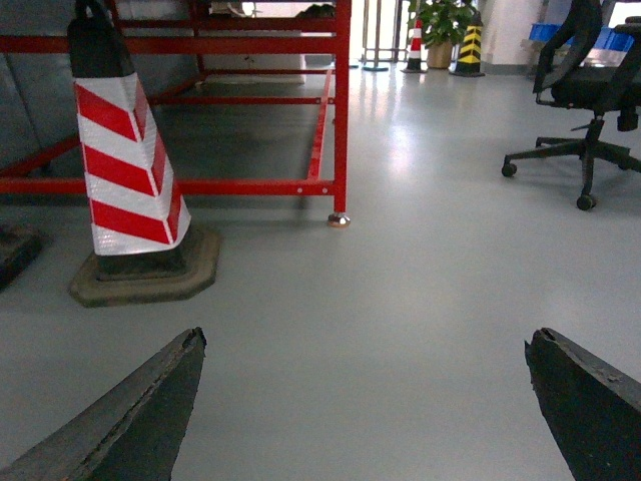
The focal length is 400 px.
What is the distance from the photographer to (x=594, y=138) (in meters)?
1.64

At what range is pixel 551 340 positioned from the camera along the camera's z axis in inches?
3.53

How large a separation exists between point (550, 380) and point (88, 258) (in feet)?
4.16

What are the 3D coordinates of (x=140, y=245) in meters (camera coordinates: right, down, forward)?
(-0.471, -0.012, 1.007)

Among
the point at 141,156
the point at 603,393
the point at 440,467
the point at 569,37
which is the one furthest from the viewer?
the point at 569,37

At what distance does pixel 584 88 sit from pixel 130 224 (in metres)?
1.55

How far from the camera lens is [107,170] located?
0.93 meters

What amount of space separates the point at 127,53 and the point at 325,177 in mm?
962

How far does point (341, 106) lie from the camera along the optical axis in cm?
114.7

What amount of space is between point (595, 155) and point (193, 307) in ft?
5.38

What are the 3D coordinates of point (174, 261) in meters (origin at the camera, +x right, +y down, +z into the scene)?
(-0.399, 0.029, 1.046)

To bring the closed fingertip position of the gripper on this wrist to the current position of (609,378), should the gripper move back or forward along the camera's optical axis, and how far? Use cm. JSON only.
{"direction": "back", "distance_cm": 2.4}

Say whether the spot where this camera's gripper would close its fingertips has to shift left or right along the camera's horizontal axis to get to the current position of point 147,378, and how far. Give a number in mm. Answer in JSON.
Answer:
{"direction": "left", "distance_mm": 45}

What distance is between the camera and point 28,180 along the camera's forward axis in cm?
131.5

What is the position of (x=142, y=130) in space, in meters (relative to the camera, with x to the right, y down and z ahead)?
(-0.430, -0.278, 0.928)

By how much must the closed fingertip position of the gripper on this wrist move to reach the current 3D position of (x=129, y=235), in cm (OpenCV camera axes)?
(-50.2, -5.8, 89.4)

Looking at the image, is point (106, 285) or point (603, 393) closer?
point (603, 393)

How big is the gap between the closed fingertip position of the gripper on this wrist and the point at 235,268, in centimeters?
107.6

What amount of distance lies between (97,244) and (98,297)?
5.20 inches

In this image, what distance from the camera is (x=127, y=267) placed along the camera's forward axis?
3.386ft

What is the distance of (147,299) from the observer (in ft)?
3.30

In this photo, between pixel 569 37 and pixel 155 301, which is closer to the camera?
pixel 155 301

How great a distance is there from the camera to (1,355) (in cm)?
85.8

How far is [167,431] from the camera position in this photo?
3.34 inches

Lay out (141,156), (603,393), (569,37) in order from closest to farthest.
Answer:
1. (603,393)
2. (141,156)
3. (569,37)
